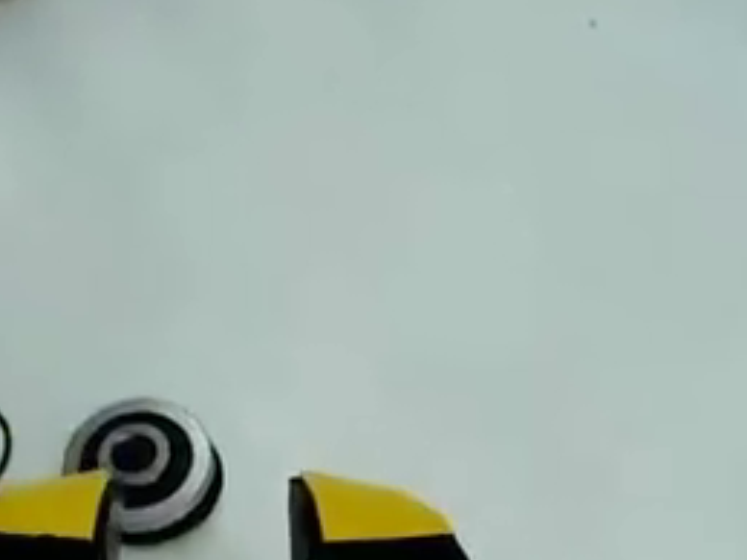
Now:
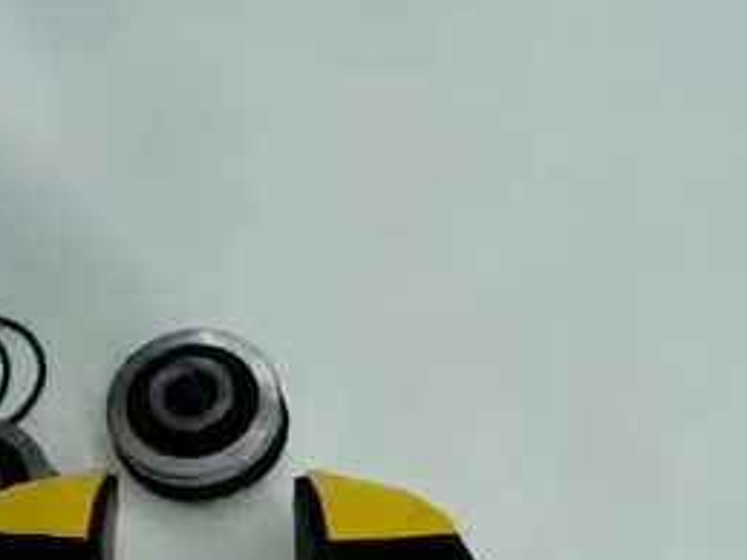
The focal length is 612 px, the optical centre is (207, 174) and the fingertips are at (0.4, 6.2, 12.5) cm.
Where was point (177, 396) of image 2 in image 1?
[122, 456]
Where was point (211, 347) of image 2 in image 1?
[152, 414]
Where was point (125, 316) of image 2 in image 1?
[79, 386]
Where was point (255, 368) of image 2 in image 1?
[189, 430]
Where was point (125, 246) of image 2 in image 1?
[75, 323]
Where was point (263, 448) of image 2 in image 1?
[199, 498]
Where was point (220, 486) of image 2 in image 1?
[164, 531]
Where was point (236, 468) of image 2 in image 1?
[176, 515]
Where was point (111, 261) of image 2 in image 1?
[63, 337]
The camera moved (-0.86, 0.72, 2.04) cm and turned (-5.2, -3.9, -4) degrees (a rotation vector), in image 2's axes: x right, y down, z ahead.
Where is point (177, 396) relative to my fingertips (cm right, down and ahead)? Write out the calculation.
Same point in image 1: (122, 456)
Lens distortion: too large to triangulate
Estimated depth: about 13.8 cm
Right of the camera: about -0.7 cm
Down from the camera: about 5.3 cm
From the fingertips = (right, down, depth) - fingertips = (-0.7, 5.3, 13.8) - (0.4, 6.2, 12.5) = (-1.1, -0.9, 1.3) cm
Between the fingers? maybe
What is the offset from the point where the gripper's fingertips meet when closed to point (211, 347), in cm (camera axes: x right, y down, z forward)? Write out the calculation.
Same point in image 1: (152, 414)
Lens distortion: too large to triangulate
Estimated depth: about 14.8 cm
Right of the camera = (x - centre x) * depth / focal length = (211 - 207) * 14.8 / 612 = 0.1 cm
Down from the camera = (y - centre y) * depth / focal length = (347 - 174) * 14.8 / 612 = 4.2 cm
From the fingertips = (right, down, depth) - fingertips = (0.1, 4.2, 14.8) - (0.4, 6.2, 12.5) = (-0.3, -2.0, 2.3) cm
Between the fingers? no
